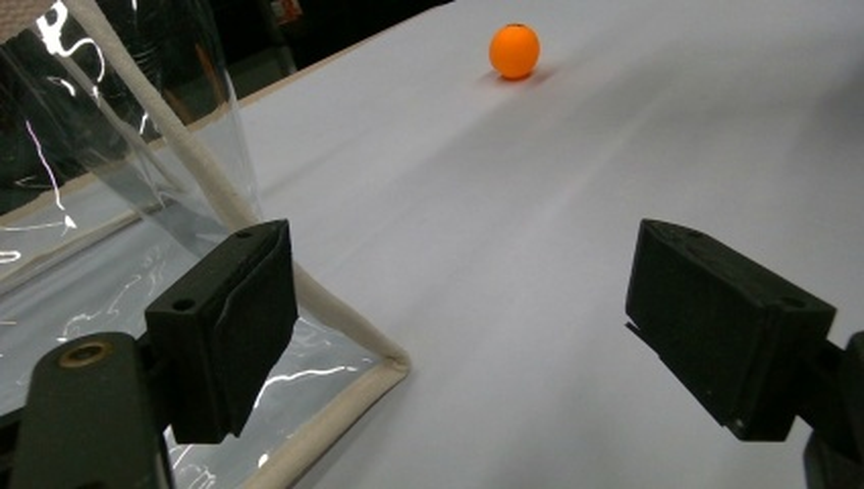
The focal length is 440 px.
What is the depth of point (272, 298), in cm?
8.8
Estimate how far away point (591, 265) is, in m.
0.195
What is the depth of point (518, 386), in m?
0.157
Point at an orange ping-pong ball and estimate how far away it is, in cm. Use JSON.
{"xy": [514, 45], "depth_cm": 34.1}
